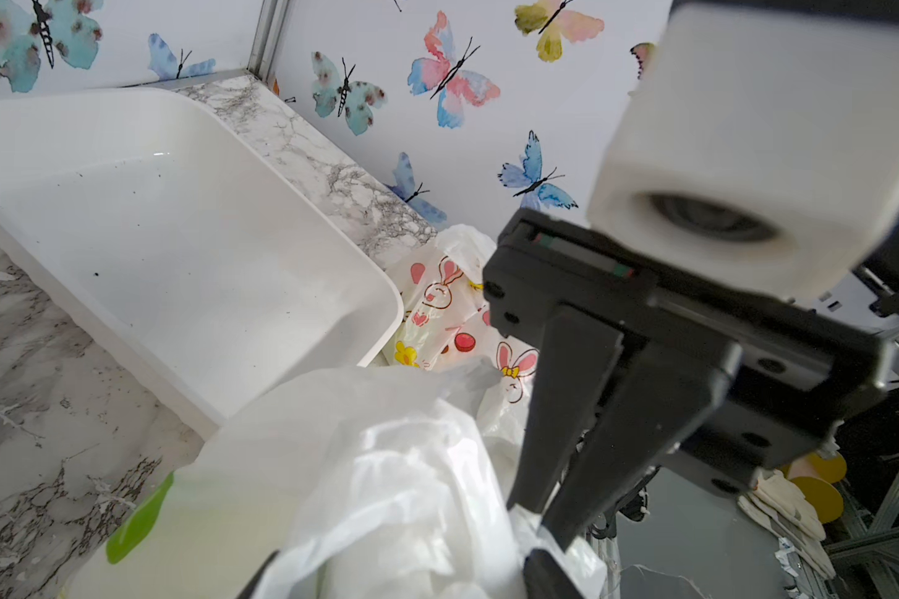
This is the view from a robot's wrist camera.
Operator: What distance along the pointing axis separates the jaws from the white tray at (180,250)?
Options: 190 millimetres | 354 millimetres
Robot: 354 millimetres
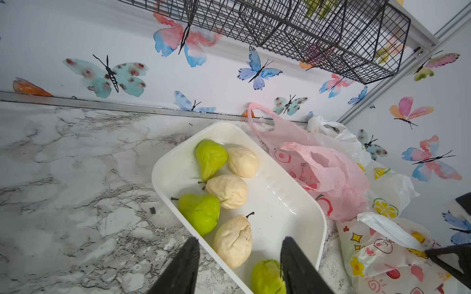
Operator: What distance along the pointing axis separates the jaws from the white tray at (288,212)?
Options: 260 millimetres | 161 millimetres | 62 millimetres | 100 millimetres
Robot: 260 millimetres
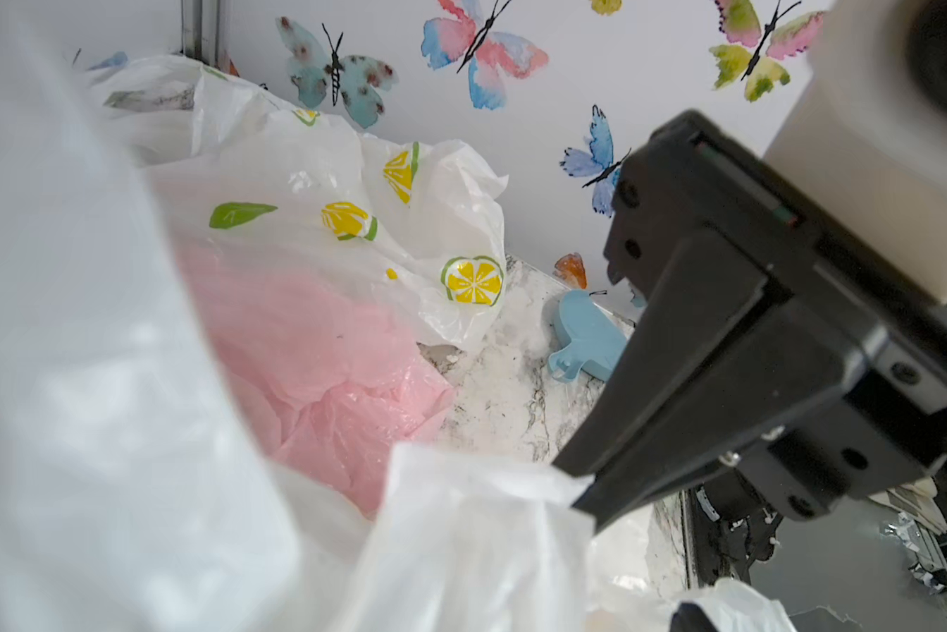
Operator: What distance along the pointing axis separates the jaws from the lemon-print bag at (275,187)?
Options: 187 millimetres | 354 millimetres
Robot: 354 millimetres
